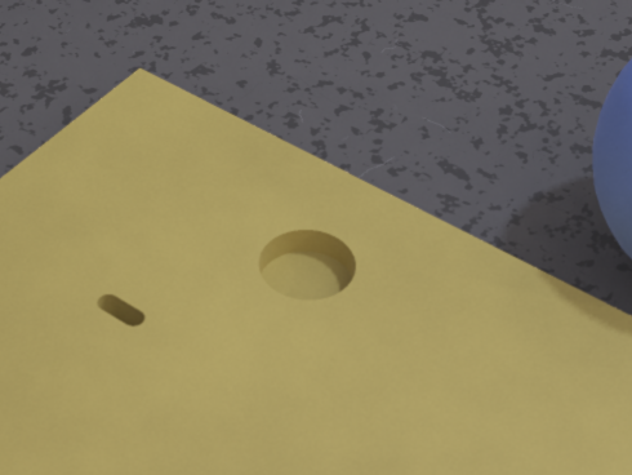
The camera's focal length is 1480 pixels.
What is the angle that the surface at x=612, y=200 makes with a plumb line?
7°
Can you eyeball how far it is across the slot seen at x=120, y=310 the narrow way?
0.5cm
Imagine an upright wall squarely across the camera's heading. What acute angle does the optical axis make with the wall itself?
45°
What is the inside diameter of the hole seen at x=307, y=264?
2.2cm
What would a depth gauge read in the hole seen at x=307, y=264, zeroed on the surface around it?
0.7cm
